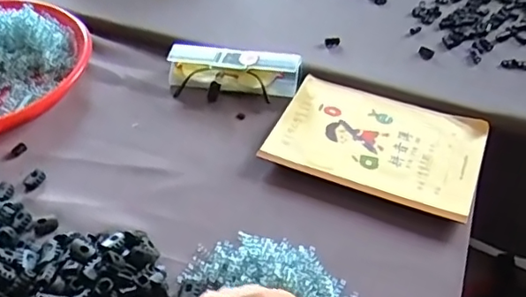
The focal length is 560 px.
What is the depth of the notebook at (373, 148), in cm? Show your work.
Edges: (280, 116), (478, 176)
Actual size: about 21.4 cm
Size in pixels = sqrt((478 - 280)^2 + (176 - 116)^2) = 207 px
Distance from the camera = focal length * actual size / size in pixels = 560 * 21.4 / 207 = 57.9 cm
